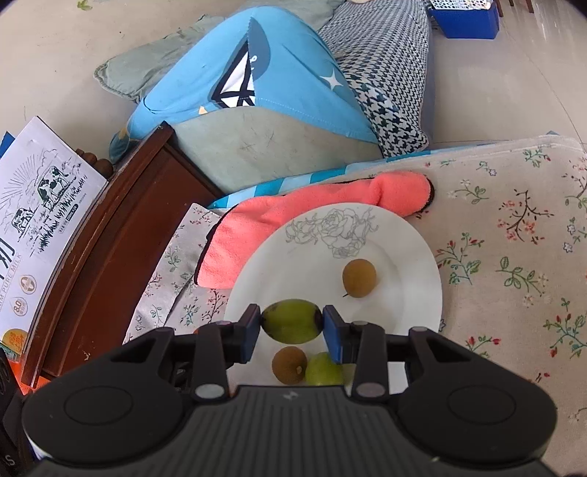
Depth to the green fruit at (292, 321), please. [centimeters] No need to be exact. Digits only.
13
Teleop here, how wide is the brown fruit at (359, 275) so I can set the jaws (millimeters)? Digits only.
26
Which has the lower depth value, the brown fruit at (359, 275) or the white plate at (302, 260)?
brown fruit
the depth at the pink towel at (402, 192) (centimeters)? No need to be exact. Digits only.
23
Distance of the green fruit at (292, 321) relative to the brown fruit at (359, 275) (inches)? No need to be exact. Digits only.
3
